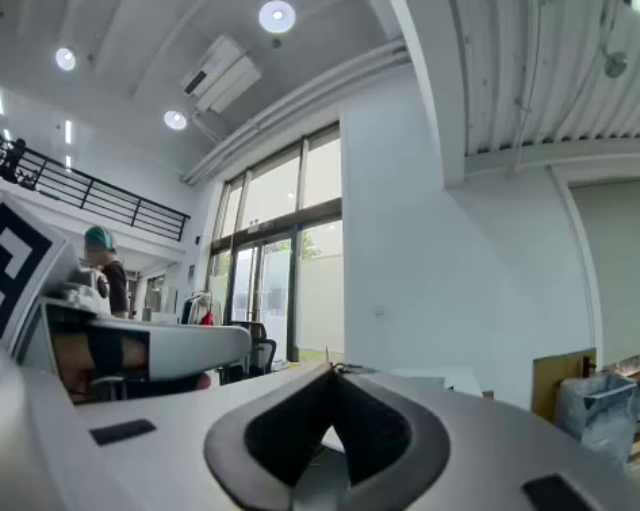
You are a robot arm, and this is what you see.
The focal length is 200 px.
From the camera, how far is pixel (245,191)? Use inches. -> The camera is 178.4 inches from pixel (245,191).
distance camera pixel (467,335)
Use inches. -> Around 54.7 inches.
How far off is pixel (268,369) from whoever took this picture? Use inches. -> 64.4 inches, roughly.
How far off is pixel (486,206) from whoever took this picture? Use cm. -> The depth is 154.8 centimetres.
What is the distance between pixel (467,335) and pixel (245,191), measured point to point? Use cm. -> Somewhere around 483.2 centimetres.
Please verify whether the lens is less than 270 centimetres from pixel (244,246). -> no
